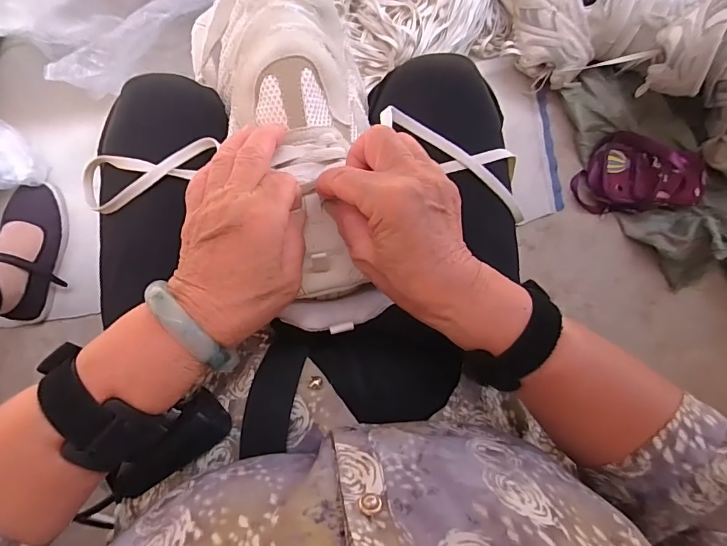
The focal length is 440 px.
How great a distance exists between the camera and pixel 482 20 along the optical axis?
0.810 m

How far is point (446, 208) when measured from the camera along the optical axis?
264 millimetres

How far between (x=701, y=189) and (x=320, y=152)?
0.898 meters

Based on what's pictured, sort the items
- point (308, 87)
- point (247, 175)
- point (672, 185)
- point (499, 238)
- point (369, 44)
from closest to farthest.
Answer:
point (247, 175) < point (308, 87) < point (499, 238) < point (369, 44) < point (672, 185)

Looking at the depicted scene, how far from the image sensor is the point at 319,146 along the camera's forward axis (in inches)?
12.05

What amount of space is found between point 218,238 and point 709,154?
989 mm

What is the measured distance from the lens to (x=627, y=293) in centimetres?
89.5

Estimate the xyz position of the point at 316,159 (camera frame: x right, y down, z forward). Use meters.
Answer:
(-0.032, -0.079, 0.306)

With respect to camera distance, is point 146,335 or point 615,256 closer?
point 146,335

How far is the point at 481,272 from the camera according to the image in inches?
10.38

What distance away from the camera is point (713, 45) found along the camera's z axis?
26.47 inches

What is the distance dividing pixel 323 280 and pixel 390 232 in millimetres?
81

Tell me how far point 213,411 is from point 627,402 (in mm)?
245

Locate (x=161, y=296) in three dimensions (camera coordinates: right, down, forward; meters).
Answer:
(-0.109, 0.013, 0.235)

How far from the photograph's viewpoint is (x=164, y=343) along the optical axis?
0.745ft

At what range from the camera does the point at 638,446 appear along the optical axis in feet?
0.797

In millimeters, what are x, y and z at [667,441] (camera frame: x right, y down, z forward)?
(163, 90, 238)

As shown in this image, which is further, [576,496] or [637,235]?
[637,235]

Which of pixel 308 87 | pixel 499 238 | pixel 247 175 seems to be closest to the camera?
pixel 247 175

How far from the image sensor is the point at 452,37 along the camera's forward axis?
766 mm

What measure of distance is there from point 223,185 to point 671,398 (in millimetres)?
285

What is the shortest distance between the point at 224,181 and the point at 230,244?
45mm

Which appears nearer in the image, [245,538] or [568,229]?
[245,538]
